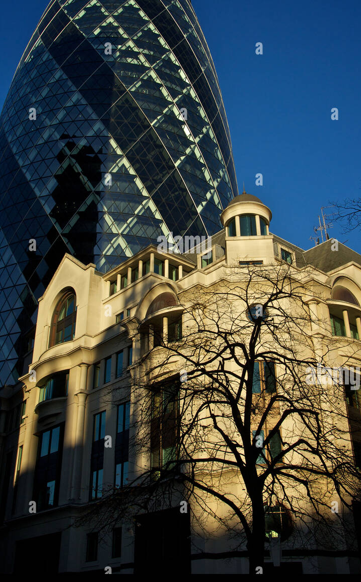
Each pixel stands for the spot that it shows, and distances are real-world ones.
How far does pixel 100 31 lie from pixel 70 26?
5.46 m

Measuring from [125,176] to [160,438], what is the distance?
1752 inches

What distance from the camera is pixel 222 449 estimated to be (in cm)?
2416

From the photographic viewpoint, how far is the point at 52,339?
130ft

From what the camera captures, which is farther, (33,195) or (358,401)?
(33,195)

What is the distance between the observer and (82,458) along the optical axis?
32.9m

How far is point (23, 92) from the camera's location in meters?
74.8

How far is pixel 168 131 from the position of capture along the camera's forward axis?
6670 cm

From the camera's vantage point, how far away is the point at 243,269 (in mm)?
28055

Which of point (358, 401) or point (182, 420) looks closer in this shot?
point (182, 420)

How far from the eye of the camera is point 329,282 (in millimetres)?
29564

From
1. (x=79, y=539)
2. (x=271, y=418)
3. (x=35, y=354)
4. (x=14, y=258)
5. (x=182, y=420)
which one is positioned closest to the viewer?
(x=182, y=420)

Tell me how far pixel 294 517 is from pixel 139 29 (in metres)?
67.2

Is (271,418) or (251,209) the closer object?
(271,418)

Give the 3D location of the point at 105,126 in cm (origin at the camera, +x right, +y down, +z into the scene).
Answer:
(-829, -1825, 6530)

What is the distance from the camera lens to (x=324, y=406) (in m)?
25.2

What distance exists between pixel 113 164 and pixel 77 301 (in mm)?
28292

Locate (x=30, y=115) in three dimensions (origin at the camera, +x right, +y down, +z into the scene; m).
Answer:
(-18.14, -21.32, 71.26)

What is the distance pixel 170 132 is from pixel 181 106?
18.1 feet

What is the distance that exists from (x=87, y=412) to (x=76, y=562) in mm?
7637

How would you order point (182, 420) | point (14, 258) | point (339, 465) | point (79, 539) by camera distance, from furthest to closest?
point (14, 258), point (79, 539), point (182, 420), point (339, 465)

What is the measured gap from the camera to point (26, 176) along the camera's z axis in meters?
66.2

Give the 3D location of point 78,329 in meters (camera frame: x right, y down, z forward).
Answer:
(-6.29, 2.38, 36.63)
